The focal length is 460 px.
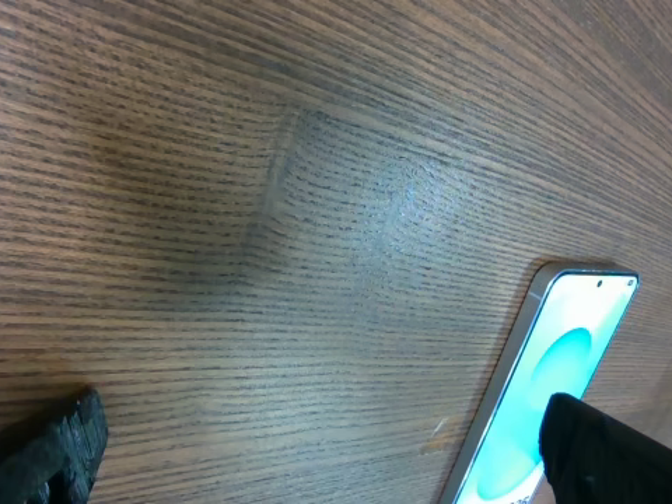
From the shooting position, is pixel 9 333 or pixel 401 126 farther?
pixel 401 126

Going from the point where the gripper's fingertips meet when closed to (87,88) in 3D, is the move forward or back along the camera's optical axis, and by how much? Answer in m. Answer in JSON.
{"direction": "back", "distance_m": 0.020}

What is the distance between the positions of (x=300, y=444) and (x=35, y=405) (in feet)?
0.244

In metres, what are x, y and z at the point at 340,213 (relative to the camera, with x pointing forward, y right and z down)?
(0.113, 0.001, -0.010)

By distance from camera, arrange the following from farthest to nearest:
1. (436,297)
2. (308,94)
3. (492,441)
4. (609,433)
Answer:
(492,441), (436,297), (308,94), (609,433)

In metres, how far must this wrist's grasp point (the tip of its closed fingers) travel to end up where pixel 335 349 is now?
0.036

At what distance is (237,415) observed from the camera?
0.120 metres

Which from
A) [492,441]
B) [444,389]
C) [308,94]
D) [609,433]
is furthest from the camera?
[492,441]

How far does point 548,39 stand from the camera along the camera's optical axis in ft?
0.421

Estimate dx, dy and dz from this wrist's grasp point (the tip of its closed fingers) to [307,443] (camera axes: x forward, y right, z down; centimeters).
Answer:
(4.5, -0.7, 2.5)

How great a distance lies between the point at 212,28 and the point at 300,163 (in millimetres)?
32

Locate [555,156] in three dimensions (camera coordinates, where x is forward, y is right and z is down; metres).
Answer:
(0.151, 0.072, -0.032)

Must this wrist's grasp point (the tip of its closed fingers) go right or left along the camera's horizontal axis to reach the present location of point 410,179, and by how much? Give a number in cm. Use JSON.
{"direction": "right", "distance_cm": 2.2}

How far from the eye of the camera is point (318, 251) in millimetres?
113

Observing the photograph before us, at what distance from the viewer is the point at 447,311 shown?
0.152 metres

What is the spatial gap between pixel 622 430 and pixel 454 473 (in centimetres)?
14.0

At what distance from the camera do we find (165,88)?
0.081 m

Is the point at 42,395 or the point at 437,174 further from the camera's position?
the point at 437,174

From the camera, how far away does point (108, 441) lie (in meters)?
0.102

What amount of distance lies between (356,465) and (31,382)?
10.9cm

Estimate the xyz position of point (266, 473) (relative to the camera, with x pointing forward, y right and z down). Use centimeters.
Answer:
(13.5, -2.1, 6.6)

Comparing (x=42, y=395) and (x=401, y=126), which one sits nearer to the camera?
(x=42, y=395)

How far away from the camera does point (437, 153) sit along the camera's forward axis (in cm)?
12.2

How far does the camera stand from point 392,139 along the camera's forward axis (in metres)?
0.113

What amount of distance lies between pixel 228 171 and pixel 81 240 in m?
0.031

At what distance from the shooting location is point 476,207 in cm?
13.9

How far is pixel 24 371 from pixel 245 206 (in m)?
0.054
